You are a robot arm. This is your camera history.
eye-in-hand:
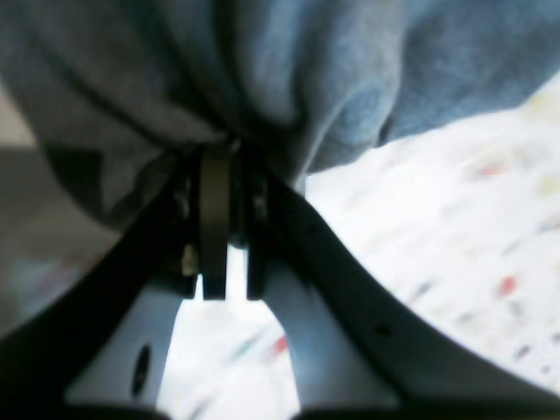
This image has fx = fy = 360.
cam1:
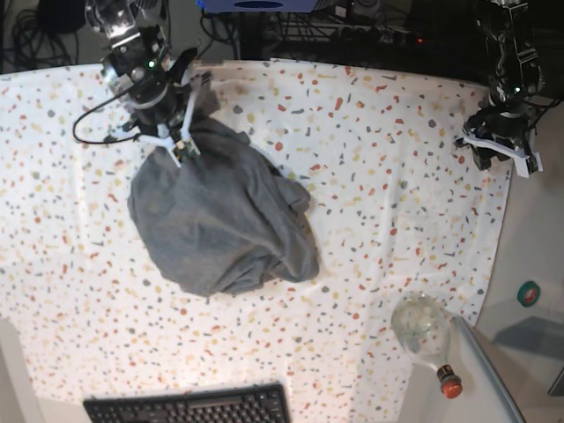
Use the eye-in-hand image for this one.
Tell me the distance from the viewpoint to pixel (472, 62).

12.9 cm

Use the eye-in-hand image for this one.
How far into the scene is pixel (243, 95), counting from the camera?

10.5 cm

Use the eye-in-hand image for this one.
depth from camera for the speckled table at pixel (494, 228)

17.2 cm

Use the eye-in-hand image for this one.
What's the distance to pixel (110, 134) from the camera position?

9.9 cm

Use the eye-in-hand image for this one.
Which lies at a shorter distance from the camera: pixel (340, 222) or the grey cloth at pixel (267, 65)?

the grey cloth at pixel (267, 65)

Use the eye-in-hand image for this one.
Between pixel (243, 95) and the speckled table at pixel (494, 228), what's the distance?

13.1 cm

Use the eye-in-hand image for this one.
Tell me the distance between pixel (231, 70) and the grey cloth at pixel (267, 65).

1.1 cm

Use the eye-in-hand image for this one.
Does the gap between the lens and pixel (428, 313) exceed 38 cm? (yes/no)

no

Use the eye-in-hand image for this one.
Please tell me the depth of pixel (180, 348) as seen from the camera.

12.9 cm

